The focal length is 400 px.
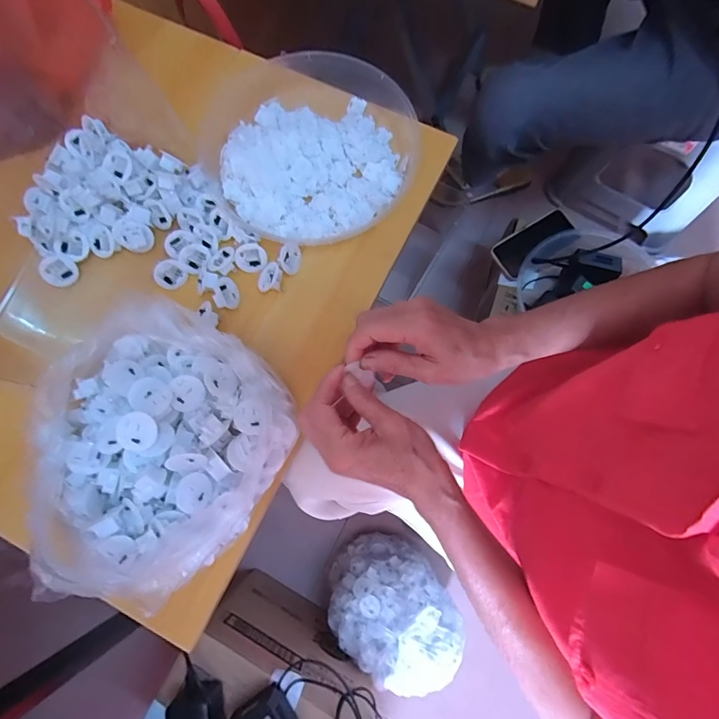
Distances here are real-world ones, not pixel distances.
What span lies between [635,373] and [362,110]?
0.410 m

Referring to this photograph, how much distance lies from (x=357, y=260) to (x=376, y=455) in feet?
0.835

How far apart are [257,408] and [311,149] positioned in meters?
0.293

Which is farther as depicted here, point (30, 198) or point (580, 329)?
point (30, 198)

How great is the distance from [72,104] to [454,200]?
0.757 meters

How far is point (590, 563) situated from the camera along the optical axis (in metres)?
0.235

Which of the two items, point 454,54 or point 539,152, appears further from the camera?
point 454,54

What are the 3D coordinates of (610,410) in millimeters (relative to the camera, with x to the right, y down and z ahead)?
(172, 35, 277)

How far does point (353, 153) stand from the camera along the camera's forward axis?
457 mm

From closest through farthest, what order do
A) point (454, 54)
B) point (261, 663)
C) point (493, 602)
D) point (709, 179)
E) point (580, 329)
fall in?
1. point (493, 602)
2. point (580, 329)
3. point (261, 663)
4. point (709, 179)
5. point (454, 54)

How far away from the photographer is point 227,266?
42.9 centimetres

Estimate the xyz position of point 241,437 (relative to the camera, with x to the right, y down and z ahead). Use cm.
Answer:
(-10.5, 6.9, 35.8)

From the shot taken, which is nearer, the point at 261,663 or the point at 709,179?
the point at 261,663

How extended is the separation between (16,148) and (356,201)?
0.407m

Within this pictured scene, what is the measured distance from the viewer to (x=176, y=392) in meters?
0.363

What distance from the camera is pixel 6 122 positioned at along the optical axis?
45.6 cm

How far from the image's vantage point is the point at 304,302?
0.451m

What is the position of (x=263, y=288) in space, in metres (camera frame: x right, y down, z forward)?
(-0.101, -0.074, 0.423)

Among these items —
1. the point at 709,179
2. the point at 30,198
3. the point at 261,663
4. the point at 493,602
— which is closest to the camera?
the point at 493,602

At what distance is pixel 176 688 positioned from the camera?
1.728ft

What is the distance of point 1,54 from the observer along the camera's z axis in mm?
420

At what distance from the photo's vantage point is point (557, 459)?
31.8 centimetres

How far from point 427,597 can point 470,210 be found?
0.829 metres
